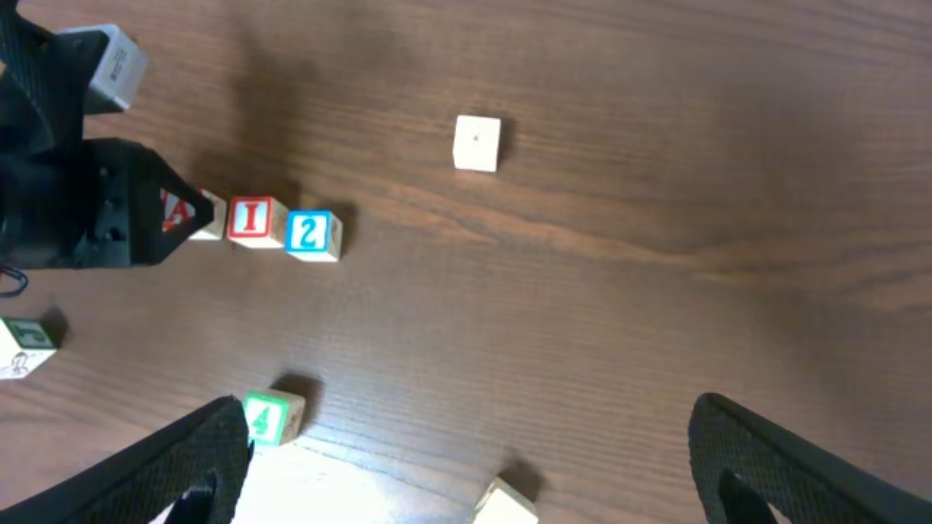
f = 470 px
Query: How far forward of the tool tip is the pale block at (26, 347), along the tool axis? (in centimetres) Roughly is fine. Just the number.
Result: 19
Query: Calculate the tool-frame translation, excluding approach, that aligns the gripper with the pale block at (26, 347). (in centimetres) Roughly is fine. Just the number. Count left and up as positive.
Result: [30, -12]
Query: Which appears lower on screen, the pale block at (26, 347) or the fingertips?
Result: the fingertips
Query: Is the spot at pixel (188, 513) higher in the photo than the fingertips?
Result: no
